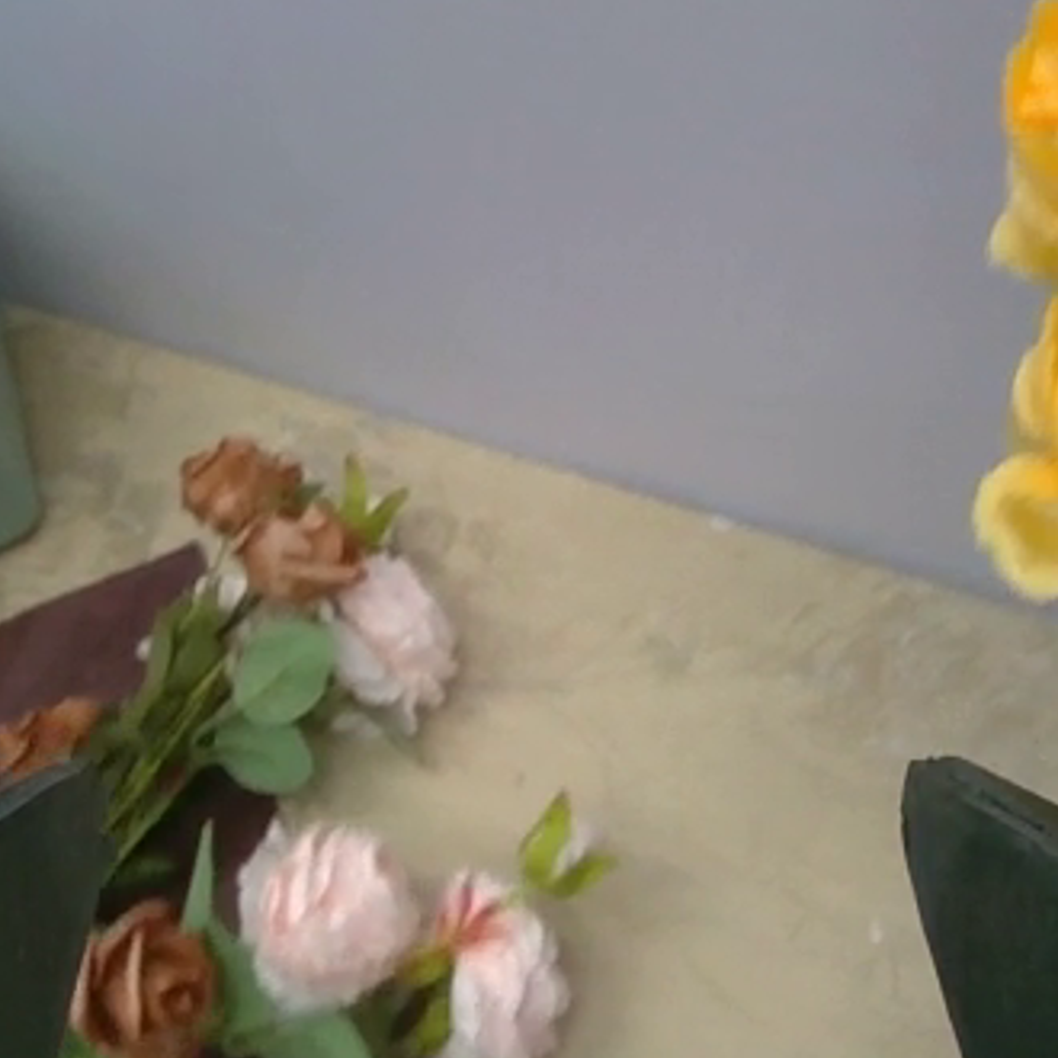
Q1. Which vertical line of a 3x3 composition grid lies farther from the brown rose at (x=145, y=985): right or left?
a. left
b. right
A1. b.

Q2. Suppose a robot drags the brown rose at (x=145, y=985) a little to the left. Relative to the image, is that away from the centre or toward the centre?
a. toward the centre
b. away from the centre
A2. b.

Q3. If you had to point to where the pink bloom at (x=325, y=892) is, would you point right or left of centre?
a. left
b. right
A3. a.

